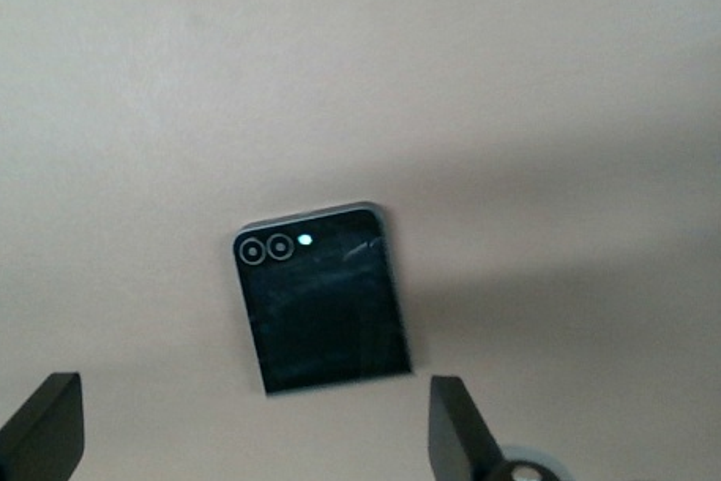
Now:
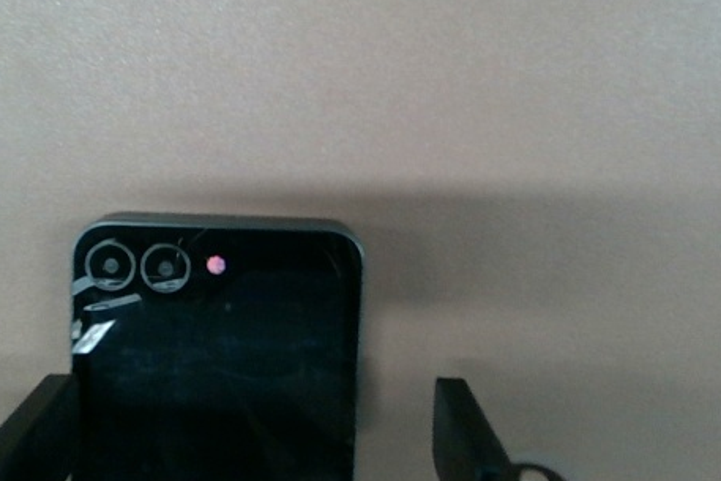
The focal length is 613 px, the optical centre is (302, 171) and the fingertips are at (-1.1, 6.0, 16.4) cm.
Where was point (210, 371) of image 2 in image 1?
[315, 296]
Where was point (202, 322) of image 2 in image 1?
[305, 271]
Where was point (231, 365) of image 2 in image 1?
[325, 290]
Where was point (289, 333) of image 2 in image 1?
[349, 267]
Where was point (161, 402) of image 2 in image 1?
[294, 317]
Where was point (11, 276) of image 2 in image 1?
[203, 269]
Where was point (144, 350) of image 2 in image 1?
[279, 292]
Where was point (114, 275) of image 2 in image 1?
[255, 256]
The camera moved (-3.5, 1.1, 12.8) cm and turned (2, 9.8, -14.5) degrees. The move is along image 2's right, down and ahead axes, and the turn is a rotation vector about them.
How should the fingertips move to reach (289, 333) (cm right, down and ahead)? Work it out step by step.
Same point in image 1: (349, 267)
Lens distortion: small
Without the rotation = (349, 267) rotated by (-2, -9.8, 14.5) degrees = (216, 285)
Disparity in x = 216 - 289 = -73 px
Pixels from centre = 216 - 302 = -86 px
Depth = (focal length * move right - pixels from centre * move ahead) / disparity = (613 * (-3.5) - (-86) * 12.8) / (-73) = (-2145.5 - (-1100.8)) / (-73) = -1044.7 / (-73) = 14.3 cm
Right of the camera = (x - centre x) * depth / focal length = (289 - 302) * 14.3 / 613 = -0.3 cm
Down from the camera = (y - centre y) * depth / focal length = (333 - 171) * 14.3 / 613 = 3.8 cm
Offset = (right, down, depth) - fingertips = (-0.3, 3.8, 14.3) - (-1.1, 6.0, 16.4) = (0.8, -2.2, -2.1) cm
Between the fingers? no
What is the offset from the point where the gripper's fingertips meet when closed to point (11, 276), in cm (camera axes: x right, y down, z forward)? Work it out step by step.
Same point in image 1: (203, 269)
Lens distortion: small
Without the rotation = (203, 269) rotated by (-2, -9.8, 14.5) degrees = (66, 253)
Disparity in x = 66 - 11 = 55 px
Pixels from centre = 66 - 302 = -236 px
Depth = (focal length * move right - pixels from centre * move ahead) / disparity = (613 * (-3.5) - (-236) * 12.8) / 55 = (-2145.5 - (-3020.8)) / 55 = 875.3 / 55 = 15.9 cm
Right of the camera = (x - centre x) * depth / focal length = (11 - 302) * 15.9 / 613 = -7.5 cm
Down from the camera = (y - centre y) * depth / focal length = (276 - 171) * 15.9 / 613 = 2.7 cm
Offset = (right, down, depth) - fingertips = (-7.5, 2.7, 15.9) - (-1.1, 6.0, 16.4) = (-6.4, -3.3, -0.5) cm
Between the fingers? no
